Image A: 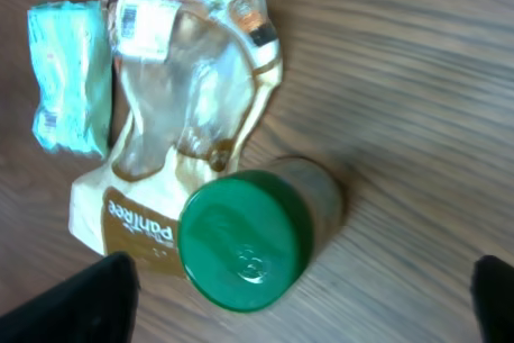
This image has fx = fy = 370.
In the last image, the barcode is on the left.
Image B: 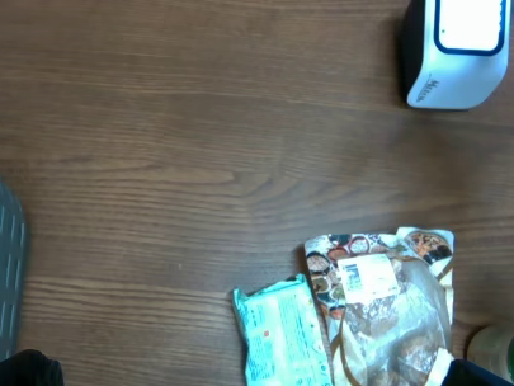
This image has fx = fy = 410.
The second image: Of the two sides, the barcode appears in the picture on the right.
